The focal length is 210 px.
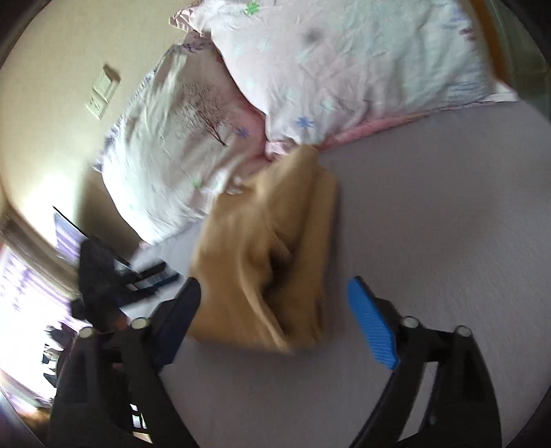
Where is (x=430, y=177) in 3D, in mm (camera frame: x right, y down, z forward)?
(183, -59, 187)

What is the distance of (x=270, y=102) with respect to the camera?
281mm

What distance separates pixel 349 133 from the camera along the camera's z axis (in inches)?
11.68

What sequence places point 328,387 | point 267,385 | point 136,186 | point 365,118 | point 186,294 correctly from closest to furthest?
point 186,294 < point 328,387 < point 267,385 < point 365,118 < point 136,186

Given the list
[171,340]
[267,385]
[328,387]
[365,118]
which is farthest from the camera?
[365,118]

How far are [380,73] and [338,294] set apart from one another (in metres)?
0.275

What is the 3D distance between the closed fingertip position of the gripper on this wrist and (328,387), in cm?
10.9

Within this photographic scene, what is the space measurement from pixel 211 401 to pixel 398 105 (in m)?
0.459

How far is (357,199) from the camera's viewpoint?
242 mm

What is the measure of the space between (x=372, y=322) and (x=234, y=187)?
353 millimetres

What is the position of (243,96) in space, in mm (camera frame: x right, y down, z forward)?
(-51, -239, 326)

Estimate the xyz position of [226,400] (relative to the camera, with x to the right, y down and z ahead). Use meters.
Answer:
(-0.050, 0.190, 0.173)

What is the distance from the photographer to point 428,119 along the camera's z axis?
0.741 ft

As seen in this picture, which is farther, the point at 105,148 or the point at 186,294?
the point at 105,148

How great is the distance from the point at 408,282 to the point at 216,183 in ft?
1.174

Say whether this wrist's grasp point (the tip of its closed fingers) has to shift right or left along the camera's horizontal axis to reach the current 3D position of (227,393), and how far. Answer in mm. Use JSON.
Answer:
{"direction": "left", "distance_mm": 51}

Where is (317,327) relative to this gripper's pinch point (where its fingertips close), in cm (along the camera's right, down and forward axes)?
(4.0, 5.2, 4.3)

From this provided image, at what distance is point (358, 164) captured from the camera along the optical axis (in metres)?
0.273

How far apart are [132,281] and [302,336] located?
0.681 feet

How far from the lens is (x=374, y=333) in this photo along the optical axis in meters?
0.076

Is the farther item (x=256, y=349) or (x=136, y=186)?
(x=136, y=186)

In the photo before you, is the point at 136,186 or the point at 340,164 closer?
the point at 340,164

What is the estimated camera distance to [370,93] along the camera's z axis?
0.719 ft

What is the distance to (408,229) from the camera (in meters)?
0.178

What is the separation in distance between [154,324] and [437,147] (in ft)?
1.071

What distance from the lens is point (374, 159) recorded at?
0.850 feet

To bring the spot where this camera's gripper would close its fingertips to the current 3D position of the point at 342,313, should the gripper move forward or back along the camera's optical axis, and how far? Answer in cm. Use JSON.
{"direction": "forward", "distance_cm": 4.7}
